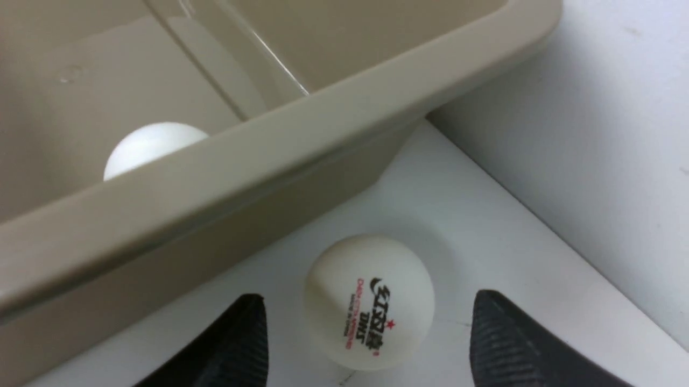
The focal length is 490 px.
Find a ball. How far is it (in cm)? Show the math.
Pixel: (369, 296)
Edges: (304, 302), (434, 302)
Size in the image = 434 − 304 = 130 px
Physical size ≈ 3.7 cm
Distance from the camera = focal length × physical size / size in the image = 490 × 3.7 / 130 = 13.9 cm
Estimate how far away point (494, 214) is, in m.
0.195
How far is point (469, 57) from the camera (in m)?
0.100
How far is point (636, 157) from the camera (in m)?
0.175
